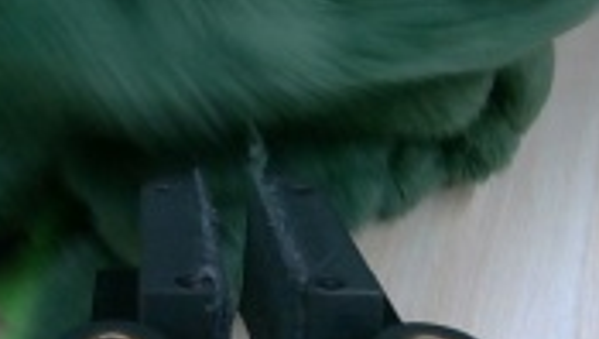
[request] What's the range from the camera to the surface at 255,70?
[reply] 9.4 cm from the camera.
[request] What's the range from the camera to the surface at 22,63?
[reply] 9.0 cm from the camera.
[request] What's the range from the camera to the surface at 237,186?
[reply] 10.8 cm from the camera.
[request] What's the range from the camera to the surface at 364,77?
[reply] 10.1 cm from the camera.
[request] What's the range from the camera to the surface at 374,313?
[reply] 8.0 cm from the camera.
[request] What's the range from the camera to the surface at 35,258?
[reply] 12.9 cm from the camera.
